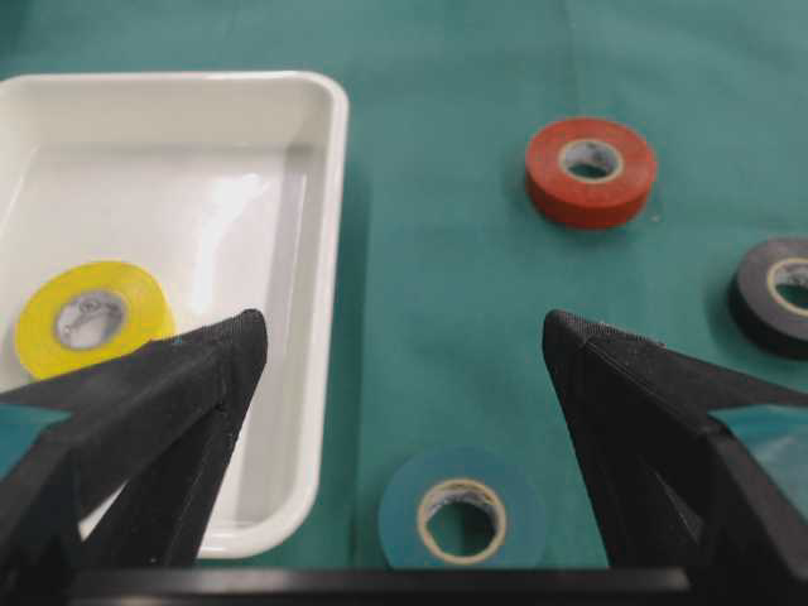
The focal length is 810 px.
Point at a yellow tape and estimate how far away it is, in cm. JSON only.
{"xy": [110, 299], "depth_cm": 42.2}
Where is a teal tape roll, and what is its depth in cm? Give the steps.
Location: (445, 476)
Edge pixels: (381, 507), (542, 507)
Size in pixels = 542 - 381 = 161 px
Physical size ≈ 7.0 cm
Depth = focal length * physical size / size in pixels = 810 * 7.0 / 161 = 35.2 cm
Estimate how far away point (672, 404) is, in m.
0.10
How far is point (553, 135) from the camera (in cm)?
49.0
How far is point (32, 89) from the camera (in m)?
0.50
